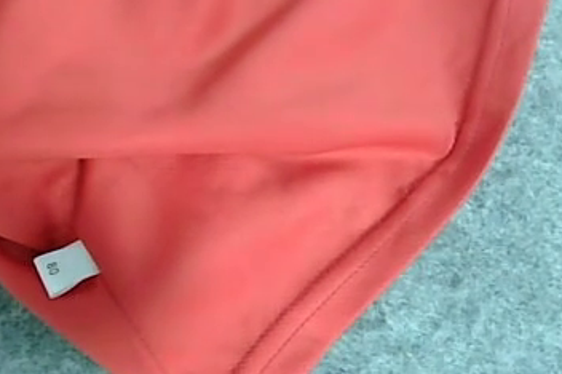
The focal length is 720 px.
Q: Let's figure out how wide the small white tag at (66, 267) is.
A: 15 millimeters.
